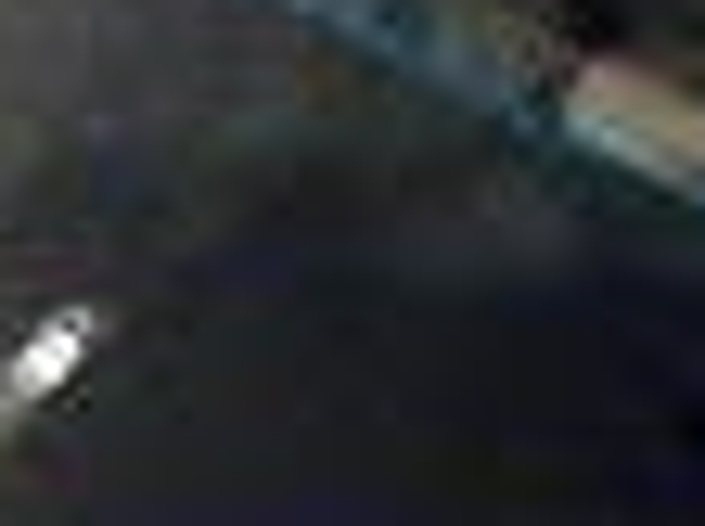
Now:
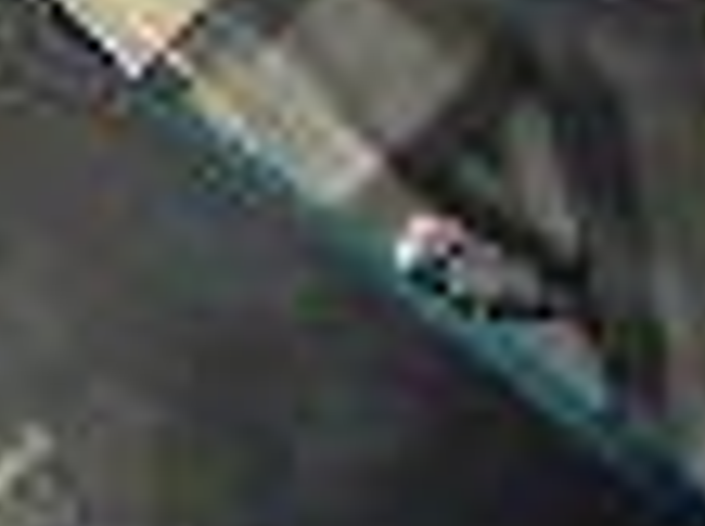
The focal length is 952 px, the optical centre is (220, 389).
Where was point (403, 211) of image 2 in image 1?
hidden
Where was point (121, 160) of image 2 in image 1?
out of view
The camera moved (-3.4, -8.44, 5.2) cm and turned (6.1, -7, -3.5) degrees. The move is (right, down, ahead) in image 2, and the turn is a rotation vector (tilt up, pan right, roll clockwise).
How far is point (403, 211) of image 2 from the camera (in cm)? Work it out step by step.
Same point in image 1: hidden, so can't triangulate
Estimated depth ≈ 111.1 cm
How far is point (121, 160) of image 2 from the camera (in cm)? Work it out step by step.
Same point in image 1: out of view, so can't triangulate
Estimated depth ≈ 24.6 cm
